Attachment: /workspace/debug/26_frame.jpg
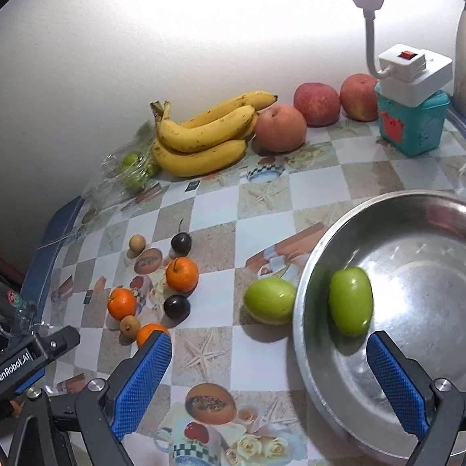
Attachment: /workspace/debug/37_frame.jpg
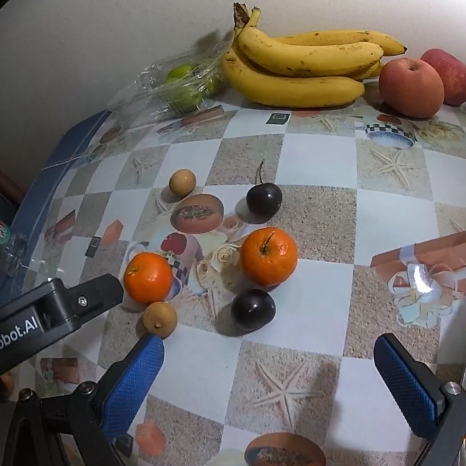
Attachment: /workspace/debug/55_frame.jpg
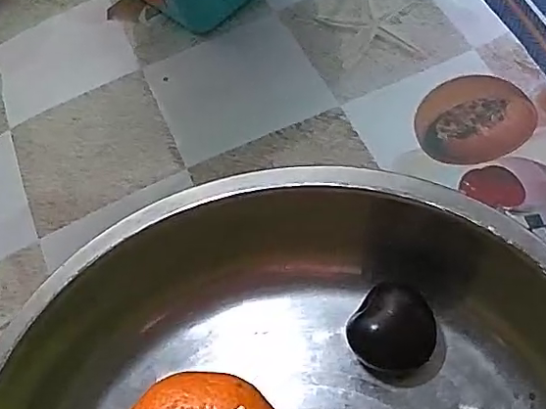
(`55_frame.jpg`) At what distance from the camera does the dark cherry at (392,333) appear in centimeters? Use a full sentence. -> Judging by eye, the dark cherry at (392,333) is 17.8cm from the camera.
